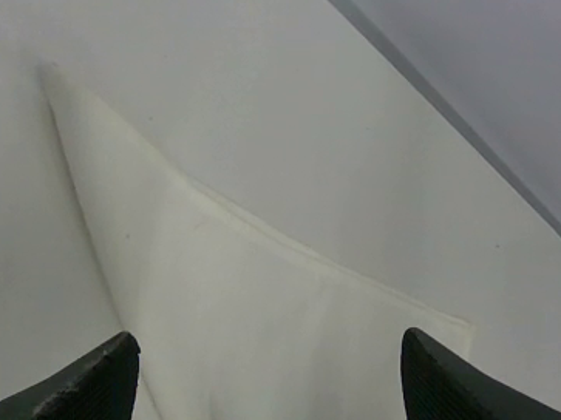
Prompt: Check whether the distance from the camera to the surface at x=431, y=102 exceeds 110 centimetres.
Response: Nope.

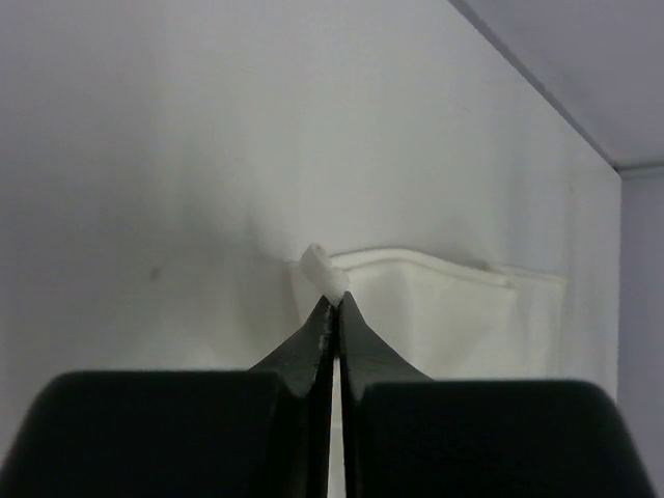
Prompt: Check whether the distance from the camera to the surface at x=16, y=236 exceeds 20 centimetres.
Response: Nope.

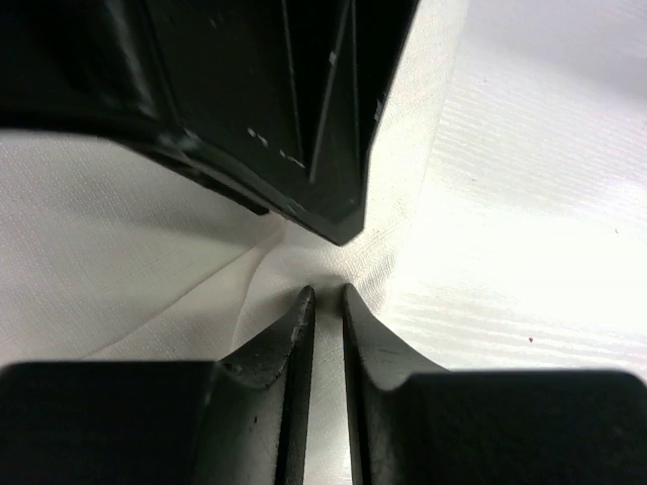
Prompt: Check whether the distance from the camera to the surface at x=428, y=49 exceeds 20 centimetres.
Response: Nope.

